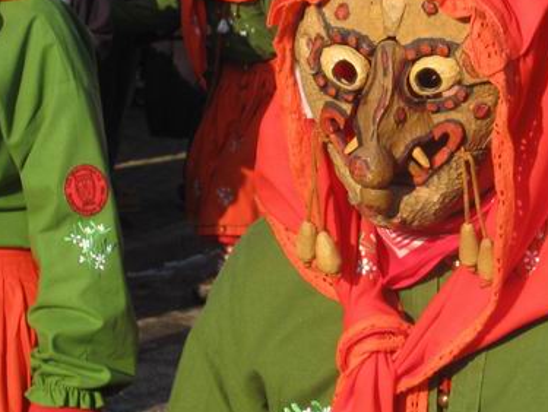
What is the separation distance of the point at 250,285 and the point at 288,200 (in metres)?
0.14

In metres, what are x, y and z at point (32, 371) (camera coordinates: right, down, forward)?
(-0.49, 0.34, 4.24)

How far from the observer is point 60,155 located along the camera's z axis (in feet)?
13.6

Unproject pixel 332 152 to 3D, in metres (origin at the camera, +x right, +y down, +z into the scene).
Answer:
(0.07, -0.07, 2.65)

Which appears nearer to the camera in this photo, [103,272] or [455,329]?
[455,329]

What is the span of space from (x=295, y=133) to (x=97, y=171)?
1486mm

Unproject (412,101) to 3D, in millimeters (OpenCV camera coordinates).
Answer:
(170, -128, 2544)

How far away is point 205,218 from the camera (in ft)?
27.3

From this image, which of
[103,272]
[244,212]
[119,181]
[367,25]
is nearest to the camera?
[367,25]

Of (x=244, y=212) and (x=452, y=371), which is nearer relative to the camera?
(x=452, y=371)

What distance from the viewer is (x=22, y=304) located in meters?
4.30

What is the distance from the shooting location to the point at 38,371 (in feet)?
13.7

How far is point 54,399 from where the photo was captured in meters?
4.13

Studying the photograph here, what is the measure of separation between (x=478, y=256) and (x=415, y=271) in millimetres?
187

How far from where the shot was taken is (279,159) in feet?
9.37

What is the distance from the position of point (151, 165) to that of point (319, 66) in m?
8.66

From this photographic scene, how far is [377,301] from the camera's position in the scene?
2.76 meters

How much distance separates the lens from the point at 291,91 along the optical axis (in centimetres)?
275

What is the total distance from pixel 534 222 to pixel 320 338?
1.19 ft

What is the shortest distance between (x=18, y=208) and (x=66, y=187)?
19 cm

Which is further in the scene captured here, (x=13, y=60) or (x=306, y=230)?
(x=13, y=60)

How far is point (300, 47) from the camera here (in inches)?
105

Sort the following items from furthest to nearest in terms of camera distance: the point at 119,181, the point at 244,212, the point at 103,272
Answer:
the point at 119,181, the point at 244,212, the point at 103,272
